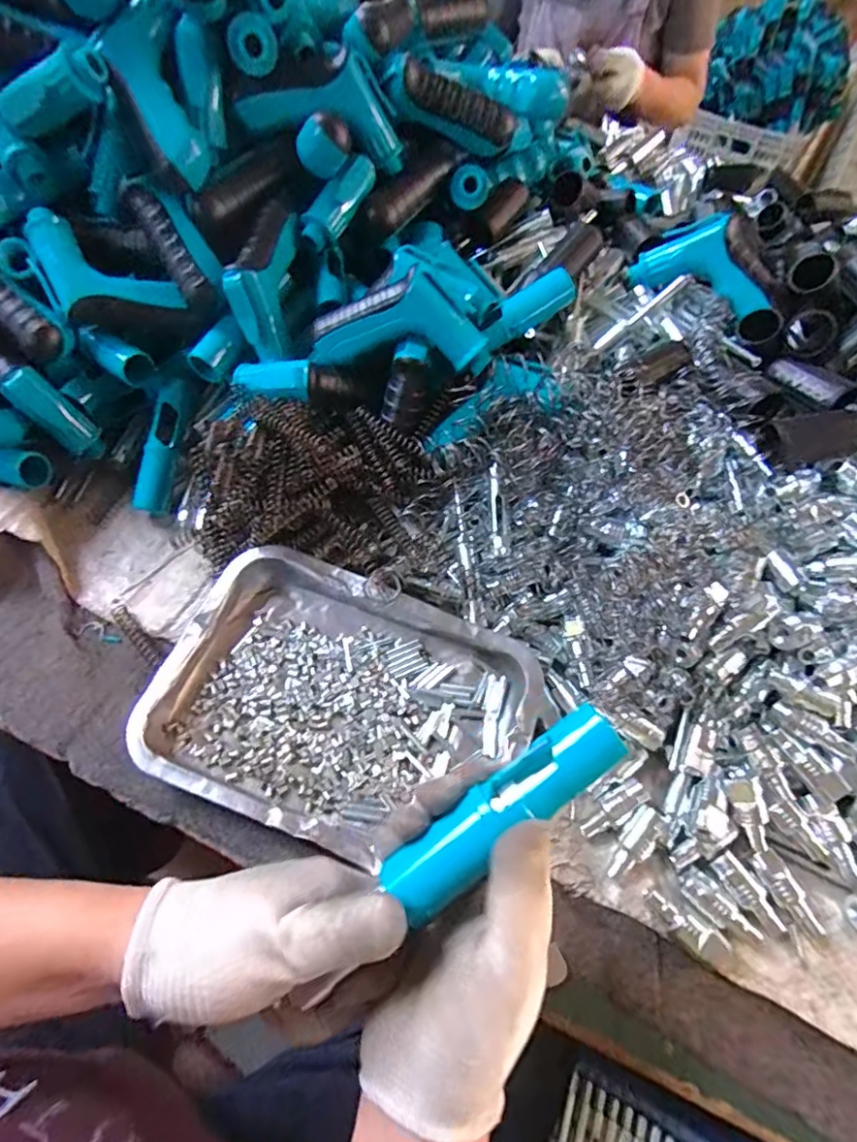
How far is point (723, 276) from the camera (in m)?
0.456
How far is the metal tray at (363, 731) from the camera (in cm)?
40.2
